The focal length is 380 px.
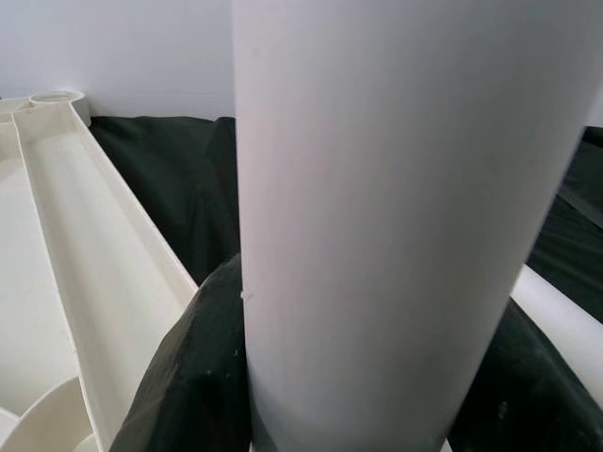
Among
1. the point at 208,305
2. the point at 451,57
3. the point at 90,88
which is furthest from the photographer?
the point at 90,88

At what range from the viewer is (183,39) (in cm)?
43.8

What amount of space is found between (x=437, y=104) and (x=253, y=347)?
43 mm

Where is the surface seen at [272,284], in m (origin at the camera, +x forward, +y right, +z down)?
(0.054, -0.004, 0.009)

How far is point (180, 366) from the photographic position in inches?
2.20

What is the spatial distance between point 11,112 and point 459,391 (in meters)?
0.44

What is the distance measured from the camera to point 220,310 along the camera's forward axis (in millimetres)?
65

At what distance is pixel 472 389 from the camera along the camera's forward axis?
0.06 metres

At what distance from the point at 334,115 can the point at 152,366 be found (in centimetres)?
4.7

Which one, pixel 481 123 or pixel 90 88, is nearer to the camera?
pixel 481 123

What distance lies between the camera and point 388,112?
4.5cm

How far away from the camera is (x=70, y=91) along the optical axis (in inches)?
18.50

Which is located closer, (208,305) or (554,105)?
(554,105)

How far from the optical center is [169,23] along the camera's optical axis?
429mm

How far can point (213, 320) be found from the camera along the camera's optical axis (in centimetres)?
6.3

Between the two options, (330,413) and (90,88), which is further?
(90,88)

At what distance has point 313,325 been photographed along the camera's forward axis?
0.174ft

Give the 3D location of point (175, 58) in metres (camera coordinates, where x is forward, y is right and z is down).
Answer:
(0.449, -0.149, -0.194)

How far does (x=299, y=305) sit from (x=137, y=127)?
0.45 metres

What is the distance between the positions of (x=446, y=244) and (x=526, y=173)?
1.4cm

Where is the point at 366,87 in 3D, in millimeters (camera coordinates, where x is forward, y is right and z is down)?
(44, 8, -16)

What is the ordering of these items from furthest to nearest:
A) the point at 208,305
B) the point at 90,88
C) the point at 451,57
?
the point at 90,88
the point at 208,305
the point at 451,57

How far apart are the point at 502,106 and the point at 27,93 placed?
1.916ft
